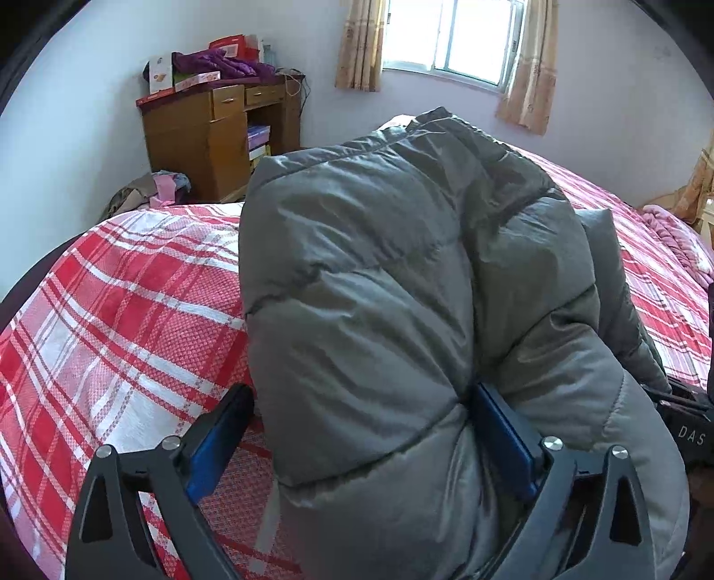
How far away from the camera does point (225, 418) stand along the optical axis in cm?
8.5

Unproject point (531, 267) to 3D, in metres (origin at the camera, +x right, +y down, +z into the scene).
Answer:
(0.073, -0.014, 0.098)

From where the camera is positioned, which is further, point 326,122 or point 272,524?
point 326,122

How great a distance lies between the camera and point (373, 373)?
8.1 cm

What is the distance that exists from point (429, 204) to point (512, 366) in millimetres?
77

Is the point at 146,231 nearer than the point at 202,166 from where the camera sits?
Yes

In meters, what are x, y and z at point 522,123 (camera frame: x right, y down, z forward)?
(1.220, -1.318, 1.443)

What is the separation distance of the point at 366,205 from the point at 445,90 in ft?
7.083

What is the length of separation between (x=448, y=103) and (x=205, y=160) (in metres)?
1.695

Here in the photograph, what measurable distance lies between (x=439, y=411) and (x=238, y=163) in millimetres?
1476

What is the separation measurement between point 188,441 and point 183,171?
58.69 inches

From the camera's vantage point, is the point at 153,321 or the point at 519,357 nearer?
the point at 519,357

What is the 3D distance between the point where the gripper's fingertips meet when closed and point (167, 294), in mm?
144

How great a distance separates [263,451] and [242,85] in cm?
147.1

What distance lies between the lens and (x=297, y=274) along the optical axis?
0.287 feet

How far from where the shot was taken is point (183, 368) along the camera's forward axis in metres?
0.131

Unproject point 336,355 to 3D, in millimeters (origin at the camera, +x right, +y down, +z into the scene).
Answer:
(-6, 16, 79)

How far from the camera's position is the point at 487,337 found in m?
0.108

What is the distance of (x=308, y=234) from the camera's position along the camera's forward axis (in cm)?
9.1

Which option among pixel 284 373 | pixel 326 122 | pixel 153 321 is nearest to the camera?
pixel 284 373

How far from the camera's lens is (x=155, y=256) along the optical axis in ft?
0.598

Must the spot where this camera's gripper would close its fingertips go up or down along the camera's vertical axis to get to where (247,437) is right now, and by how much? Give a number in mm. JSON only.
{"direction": "down", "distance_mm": 29}

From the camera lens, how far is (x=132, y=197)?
2.798 ft

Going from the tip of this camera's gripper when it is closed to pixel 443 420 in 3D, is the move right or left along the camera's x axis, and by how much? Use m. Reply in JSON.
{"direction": "right", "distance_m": 0.031}

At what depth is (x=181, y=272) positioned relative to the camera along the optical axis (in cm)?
17.5

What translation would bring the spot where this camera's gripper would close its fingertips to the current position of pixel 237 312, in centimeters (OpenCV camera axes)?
(-7.4, -2.8, 2.8)

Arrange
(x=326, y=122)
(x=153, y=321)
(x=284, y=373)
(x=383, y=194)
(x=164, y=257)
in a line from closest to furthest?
(x=284, y=373), (x=383, y=194), (x=153, y=321), (x=164, y=257), (x=326, y=122)
